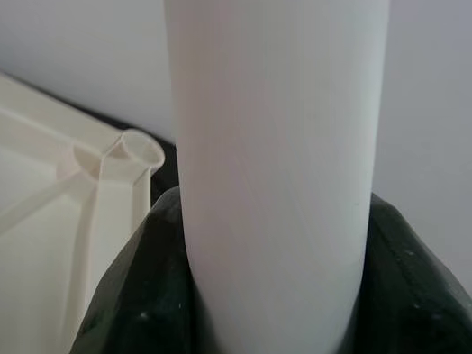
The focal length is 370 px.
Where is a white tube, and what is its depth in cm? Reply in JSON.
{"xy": [277, 44], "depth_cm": 5.4}
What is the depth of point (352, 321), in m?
0.063
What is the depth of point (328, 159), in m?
0.056
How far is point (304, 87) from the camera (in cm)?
5.4
